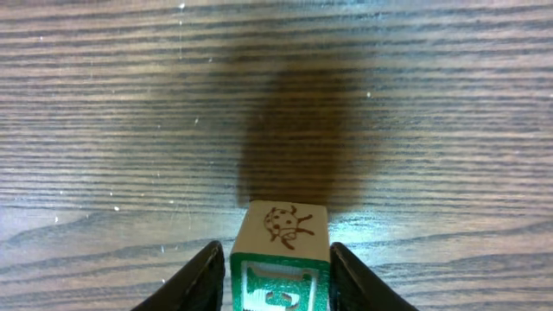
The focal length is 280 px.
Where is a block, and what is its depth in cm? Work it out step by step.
Position in the image: (281, 253)
Opposite edges: (231, 255), (328, 255)
Size in pixels = 328 - 231 = 97 px
Physical size ≈ 2.9 cm
Distance = focal length × physical size / size in pixels = 280 × 2.9 / 97 = 8.4 cm
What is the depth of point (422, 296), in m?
0.117
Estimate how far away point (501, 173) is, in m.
0.095
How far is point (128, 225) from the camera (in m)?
0.122
